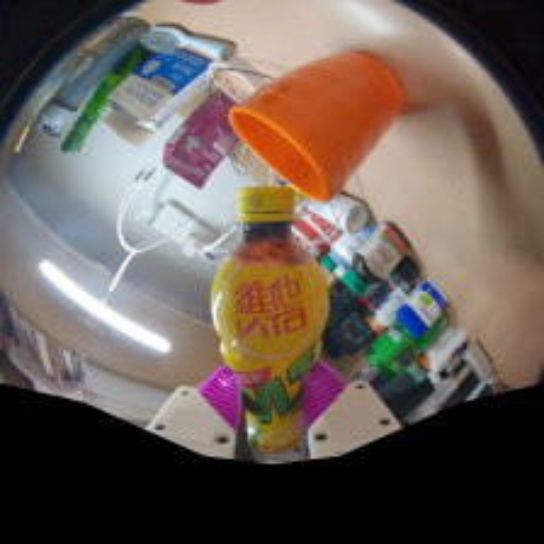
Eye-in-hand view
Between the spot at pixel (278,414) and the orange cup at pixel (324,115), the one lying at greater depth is the spot at pixel (278,414).
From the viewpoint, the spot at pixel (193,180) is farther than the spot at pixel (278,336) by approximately 9 in.
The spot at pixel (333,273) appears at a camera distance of 18 in.
